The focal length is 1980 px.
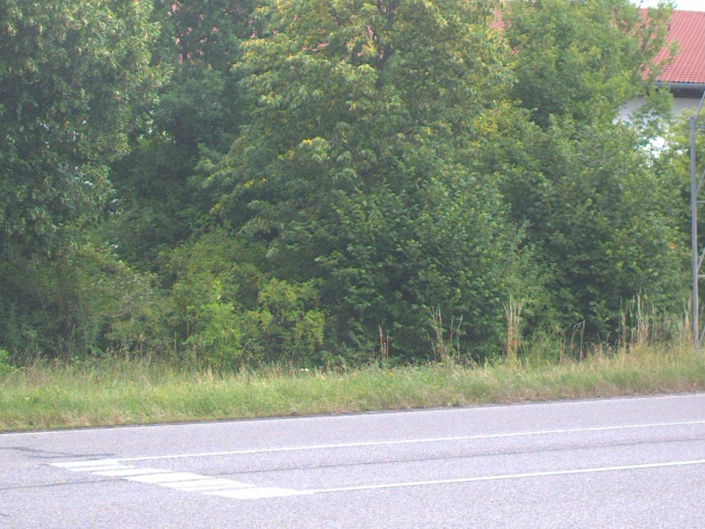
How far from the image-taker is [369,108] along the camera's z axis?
30740mm

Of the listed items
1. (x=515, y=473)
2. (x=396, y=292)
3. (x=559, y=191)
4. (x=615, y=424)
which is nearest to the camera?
(x=515, y=473)

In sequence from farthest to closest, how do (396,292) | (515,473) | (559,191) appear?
(559,191)
(396,292)
(515,473)

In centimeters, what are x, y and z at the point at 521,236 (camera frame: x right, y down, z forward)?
(265, -44, 3108)

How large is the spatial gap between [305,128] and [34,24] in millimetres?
5910

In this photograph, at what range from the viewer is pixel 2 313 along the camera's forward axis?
1253 inches

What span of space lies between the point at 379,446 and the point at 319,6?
1547cm

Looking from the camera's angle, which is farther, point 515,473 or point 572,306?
point 572,306

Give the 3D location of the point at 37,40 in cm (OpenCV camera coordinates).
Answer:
(-430, -303, 2699)

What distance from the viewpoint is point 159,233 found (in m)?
36.0

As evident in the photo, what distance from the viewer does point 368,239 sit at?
29801 mm

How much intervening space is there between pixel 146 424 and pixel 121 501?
7.19 meters

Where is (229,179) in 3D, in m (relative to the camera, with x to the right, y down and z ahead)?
(-1.95, -1.33, 31.38)

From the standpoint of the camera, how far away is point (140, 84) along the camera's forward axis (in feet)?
93.9

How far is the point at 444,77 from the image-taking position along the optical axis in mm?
32236

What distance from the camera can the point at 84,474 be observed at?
14.4 meters

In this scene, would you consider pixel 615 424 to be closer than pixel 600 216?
Yes

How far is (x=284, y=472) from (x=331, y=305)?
1561 centimetres

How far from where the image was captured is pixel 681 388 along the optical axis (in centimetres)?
2274

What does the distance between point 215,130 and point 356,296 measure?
25.1 feet

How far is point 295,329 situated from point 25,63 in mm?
5516

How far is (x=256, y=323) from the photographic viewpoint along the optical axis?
96.6ft

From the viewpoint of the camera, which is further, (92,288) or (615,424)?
(92,288)
